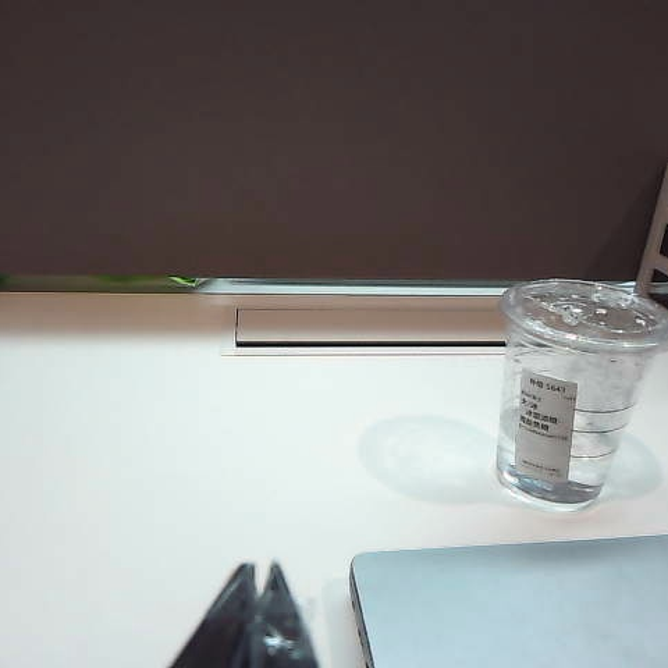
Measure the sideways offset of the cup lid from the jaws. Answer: Right by 15 cm
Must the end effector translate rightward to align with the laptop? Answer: Yes
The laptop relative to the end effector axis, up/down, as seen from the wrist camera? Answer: Down by 17 cm
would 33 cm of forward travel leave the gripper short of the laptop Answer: No
